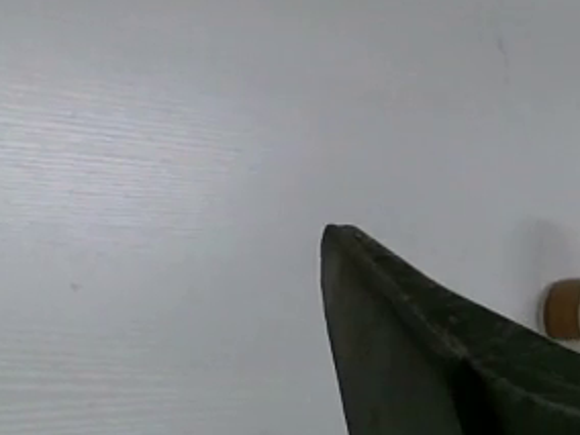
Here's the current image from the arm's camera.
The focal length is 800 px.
### What's the camera's distance to the spot at pixel (3,129)?
A. 11.8 inches
B. 16.9 inches
B

### The spot at pixel (356,262) is how far from the camera?
A. 3.3 inches
B. 4.9 inches
B

### Estimate the distance between the camera and the spot at pixel (562,209).
A. 14.0 inches
B. 28.2 inches
C. 7.0 inches
B

### If you stretched a string from the spot at pixel (3,129) straight to the spot at pixel (205,223), how long would it be?
A. 5.4 inches
B. 11.9 inches
A

